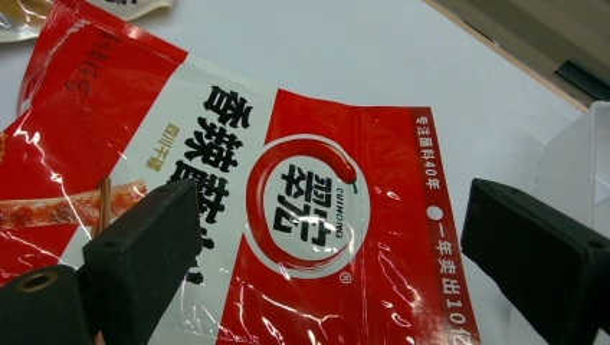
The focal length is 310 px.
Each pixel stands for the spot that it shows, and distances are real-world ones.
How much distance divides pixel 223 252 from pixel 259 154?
2.30 inches

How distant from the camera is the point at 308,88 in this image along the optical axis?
21.6 centimetres

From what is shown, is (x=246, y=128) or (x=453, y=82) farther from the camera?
(x=453, y=82)

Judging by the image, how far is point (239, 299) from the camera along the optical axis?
4.75 inches

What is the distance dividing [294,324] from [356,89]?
0.170 meters

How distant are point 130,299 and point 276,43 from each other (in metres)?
0.212

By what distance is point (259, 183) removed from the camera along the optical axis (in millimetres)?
156

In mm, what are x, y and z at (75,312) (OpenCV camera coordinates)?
(-37, 23, 50)

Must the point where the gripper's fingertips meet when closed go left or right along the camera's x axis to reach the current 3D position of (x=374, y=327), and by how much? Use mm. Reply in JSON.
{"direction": "right", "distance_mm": 19}

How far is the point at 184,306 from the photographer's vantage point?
0.370ft

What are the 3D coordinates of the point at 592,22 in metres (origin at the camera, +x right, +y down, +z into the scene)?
(0.956, -0.498, 1.036)

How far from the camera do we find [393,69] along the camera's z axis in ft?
0.875

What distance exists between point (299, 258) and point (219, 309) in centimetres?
3.9

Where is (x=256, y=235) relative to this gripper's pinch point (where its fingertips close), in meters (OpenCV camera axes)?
(-0.030, 0.022, 0.027)

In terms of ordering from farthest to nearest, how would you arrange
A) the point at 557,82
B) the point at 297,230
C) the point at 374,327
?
the point at 557,82
the point at 297,230
the point at 374,327

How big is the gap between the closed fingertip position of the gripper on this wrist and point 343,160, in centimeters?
6.8

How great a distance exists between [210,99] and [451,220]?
13.9 centimetres

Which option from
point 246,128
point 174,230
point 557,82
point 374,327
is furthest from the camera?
point 557,82

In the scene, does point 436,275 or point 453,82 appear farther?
point 453,82

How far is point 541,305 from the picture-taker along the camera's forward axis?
0.227ft

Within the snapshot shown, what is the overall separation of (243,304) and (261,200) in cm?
4.8

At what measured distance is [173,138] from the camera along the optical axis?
14.5 cm

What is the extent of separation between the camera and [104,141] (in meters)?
0.125

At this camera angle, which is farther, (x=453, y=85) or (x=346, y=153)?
(x=453, y=85)

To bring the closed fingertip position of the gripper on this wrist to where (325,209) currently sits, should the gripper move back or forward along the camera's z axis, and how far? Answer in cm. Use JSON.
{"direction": "forward", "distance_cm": 4.4}

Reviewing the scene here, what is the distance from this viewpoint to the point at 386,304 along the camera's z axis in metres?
0.131

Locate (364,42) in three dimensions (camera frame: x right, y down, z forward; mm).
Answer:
(54, -116, 279)
